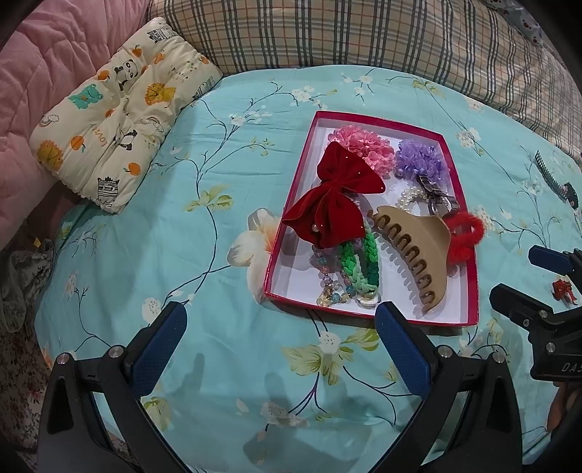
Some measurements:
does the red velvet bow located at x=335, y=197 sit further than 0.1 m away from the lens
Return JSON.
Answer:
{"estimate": true}
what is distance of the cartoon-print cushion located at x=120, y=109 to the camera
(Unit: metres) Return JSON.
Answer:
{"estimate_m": 0.301}
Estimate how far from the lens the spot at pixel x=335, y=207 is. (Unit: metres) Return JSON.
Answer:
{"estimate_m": 0.201}
